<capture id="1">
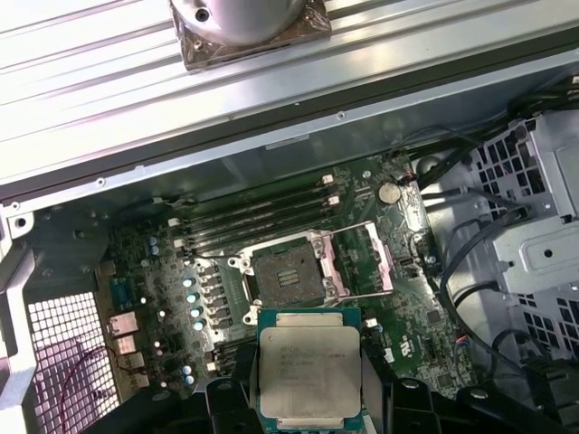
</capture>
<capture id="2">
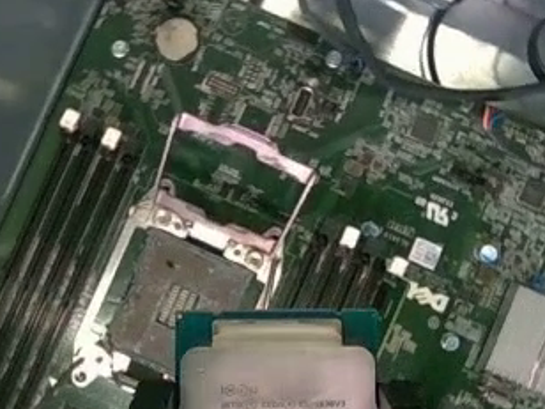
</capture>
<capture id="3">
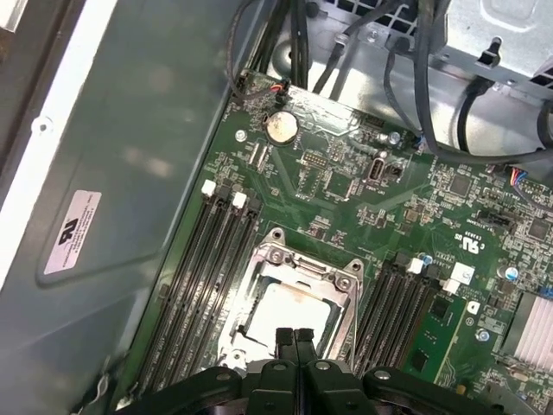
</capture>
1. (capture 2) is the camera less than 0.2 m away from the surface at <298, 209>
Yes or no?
No
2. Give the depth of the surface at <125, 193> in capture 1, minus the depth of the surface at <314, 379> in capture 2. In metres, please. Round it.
0.10 m
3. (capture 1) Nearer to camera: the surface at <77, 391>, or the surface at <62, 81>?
The surface at <77, 391>
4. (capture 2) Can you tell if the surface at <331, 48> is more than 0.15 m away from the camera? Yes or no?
Yes
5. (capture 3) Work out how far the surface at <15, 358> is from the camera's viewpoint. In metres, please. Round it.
Approximately 0.11 m
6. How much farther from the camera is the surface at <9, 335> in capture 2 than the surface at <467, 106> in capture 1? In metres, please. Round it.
0.07 m
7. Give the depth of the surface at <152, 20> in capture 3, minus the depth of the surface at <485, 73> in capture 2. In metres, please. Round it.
-0.24 m
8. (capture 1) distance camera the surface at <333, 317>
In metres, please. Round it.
Approximately 0.16 m
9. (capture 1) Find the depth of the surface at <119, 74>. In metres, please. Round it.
Approximately 0.38 m
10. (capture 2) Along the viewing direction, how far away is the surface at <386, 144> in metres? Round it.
Approximately 0.33 m
